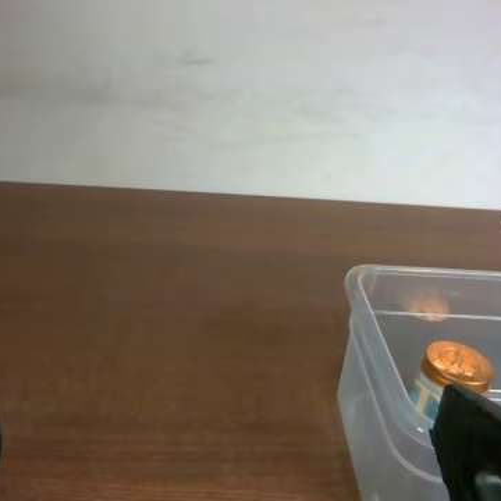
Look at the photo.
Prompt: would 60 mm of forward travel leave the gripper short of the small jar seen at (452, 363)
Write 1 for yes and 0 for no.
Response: 1

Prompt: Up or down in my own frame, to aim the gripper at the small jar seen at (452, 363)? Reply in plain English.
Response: It's down in the gripper's frame.

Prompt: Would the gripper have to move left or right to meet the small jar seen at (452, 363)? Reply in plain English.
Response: right

